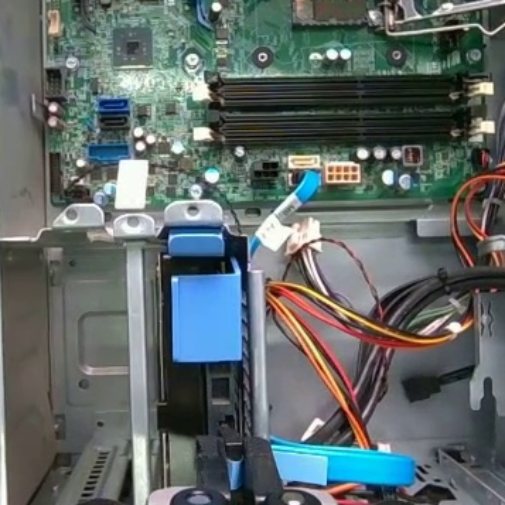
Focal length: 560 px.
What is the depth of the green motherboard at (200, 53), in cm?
31.3
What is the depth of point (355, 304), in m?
0.32
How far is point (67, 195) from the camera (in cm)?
30.5
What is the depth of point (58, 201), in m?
0.31
